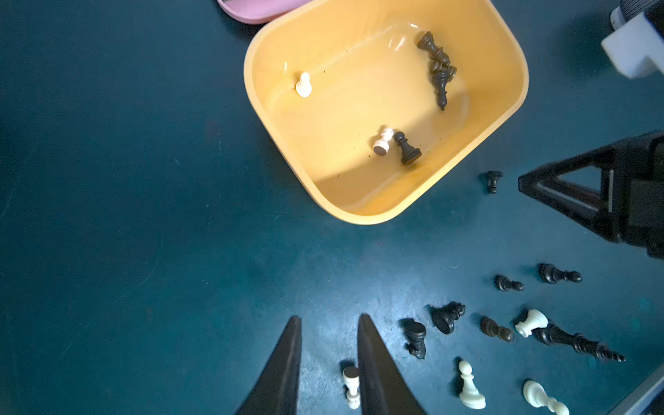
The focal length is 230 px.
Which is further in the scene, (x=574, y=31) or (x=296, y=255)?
(x=574, y=31)

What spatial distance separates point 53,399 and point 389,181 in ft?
1.012

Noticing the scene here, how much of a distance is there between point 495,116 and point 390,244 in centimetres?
14.5

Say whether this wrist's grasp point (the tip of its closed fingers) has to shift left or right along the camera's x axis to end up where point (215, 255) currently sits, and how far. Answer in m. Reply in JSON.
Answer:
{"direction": "left", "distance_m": 0.098}

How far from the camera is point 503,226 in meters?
0.263

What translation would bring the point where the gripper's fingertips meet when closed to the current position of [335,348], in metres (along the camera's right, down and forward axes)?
(0.006, 0.073, 0.114)

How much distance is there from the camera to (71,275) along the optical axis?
0.178m

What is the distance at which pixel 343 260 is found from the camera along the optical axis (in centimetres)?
22.2

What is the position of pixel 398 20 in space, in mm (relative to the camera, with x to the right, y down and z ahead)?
(79, -193, 264)

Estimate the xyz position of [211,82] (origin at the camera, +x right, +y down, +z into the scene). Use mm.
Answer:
(-111, -106, 220)

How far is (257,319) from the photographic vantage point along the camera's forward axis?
200mm

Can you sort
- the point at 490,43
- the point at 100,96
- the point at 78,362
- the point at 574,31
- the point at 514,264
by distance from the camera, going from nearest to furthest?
the point at 78,362 → the point at 100,96 → the point at 490,43 → the point at 514,264 → the point at 574,31

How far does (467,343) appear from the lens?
0.235m

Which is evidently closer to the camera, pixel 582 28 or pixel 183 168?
pixel 183 168

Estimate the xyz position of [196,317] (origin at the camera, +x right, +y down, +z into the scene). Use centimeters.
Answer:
(-10.8, 8.9, 19.1)

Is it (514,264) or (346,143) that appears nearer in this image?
(346,143)

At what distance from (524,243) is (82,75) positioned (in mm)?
464

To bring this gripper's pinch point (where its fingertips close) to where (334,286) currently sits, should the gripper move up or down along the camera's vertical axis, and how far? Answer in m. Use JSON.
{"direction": "down", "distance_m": 0.023}

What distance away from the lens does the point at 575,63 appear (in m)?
0.325

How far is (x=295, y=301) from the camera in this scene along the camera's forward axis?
0.682ft

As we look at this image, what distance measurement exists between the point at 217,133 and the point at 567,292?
0.414m

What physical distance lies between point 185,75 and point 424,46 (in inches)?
9.98

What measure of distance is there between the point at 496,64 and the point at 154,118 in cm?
32.8

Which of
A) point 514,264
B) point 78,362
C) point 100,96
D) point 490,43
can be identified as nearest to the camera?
point 78,362

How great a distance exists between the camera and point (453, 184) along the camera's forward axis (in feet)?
0.847

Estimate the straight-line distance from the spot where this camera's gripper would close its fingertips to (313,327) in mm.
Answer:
125

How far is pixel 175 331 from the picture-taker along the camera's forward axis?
0.611 ft
